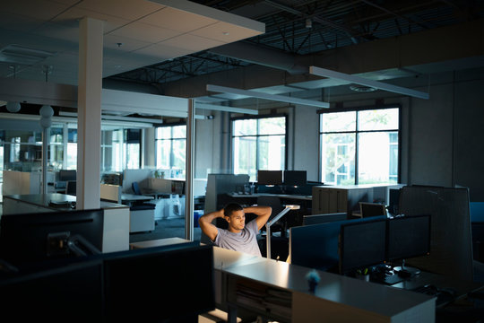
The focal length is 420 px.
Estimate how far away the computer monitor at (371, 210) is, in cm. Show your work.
Edge pixels: (360, 210), (386, 208)
Real span ≈ 36.6 cm
Span in pixels = sqrt((386 - 360)^2 + (210 - 208)^2) = 26 px
Depth = focal length * real span / span in pixels = 420 * 36.6 / 26 = 591.2 cm
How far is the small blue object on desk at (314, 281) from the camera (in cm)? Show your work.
Edge pixels: (309, 271), (314, 292)
Real span ≈ 10.4 cm
Span in pixels = sqrt((314 - 309)^2 + (292 - 271)^2) = 22 px
Depth = focal length * real span / span in pixels = 420 * 10.4 / 22 = 198.5 cm
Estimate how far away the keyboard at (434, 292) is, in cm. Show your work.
Edge pixels: (411, 289), (453, 300)
Real span ≈ 28.9 cm
Span in pixels = sqrt((453 - 411)^2 + (300 - 289)^2) = 43 px
Depth = focal length * real span / span in pixels = 420 * 28.9 / 43 = 282.3 cm
